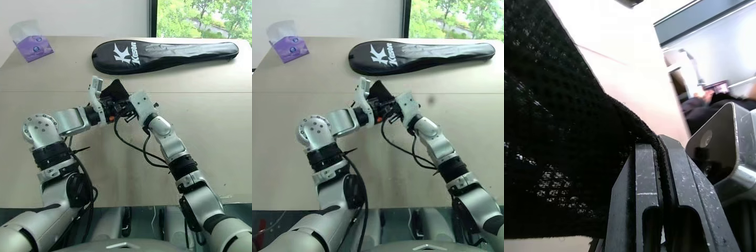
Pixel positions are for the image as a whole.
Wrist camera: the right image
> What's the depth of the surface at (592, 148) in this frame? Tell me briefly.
Depth: 92 mm.
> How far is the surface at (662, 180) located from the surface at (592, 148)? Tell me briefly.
38 mm or so.
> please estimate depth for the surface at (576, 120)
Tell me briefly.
It's about 86 mm away.
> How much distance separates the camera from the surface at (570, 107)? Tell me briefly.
Looks like 85 mm.
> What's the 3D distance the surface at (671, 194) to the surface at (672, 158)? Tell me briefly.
It comes to 14 mm.
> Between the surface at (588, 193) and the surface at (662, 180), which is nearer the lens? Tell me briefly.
The surface at (662, 180) is nearer.
